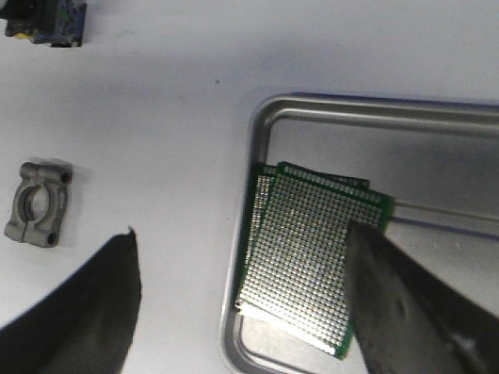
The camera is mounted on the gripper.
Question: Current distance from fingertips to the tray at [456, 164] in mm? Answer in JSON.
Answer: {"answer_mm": 137}

